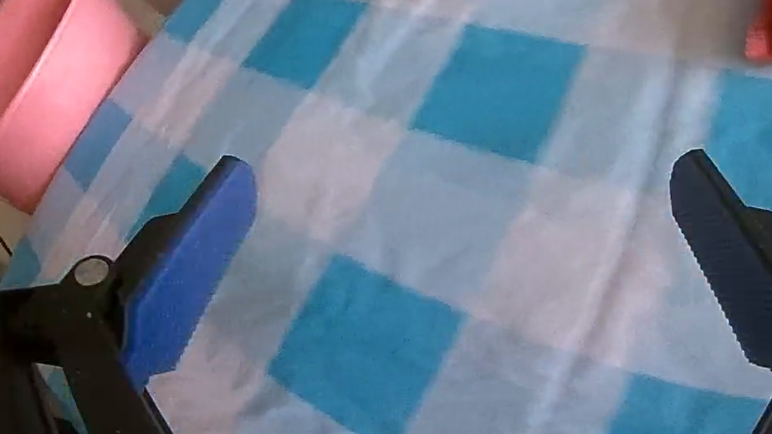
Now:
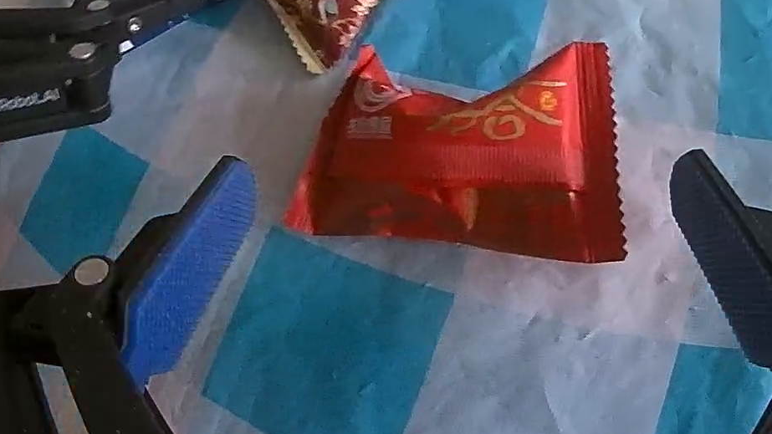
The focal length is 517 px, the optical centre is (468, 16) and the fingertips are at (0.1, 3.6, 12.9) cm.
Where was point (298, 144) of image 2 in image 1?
[732, 10]
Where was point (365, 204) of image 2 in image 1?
out of view
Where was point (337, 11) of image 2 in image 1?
out of view
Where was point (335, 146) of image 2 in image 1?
out of view
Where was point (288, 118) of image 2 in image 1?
out of view
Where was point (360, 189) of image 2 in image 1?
out of view
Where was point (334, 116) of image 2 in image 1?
out of view
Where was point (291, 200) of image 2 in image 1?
[744, 42]
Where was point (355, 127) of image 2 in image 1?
out of view
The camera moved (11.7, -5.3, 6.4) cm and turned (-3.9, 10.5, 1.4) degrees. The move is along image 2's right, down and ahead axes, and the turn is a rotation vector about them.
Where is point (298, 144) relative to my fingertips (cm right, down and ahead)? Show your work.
Same point in image 1: (732, 10)
Lens distortion: too large to triangulate
Estimated depth ~ 14.3 cm
Right of the camera ~ -5.0 cm
Down from the camera ~ 3.8 cm
Offset = (right, down, depth) - fingertips = (-5.0, 3.8, 14.3) - (0.1, 3.6, 12.9) = (-5.1, 0.2, 1.4) cm
Between the fingers? no
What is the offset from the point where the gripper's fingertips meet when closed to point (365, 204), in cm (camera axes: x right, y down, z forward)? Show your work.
Same point in image 1: out of view, so can't triangulate
Estimated depth ~ 11.6 cm
Right of the camera ~ -2.5 cm
Down from the camera ~ 4.5 cm
Offset = (right, down, depth) - fingertips = (-2.5, 4.5, 11.6) - (0.1, 3.6, 12.9) = (-2.6, 0.9, -1.3) cm
Between the fingers? maybe
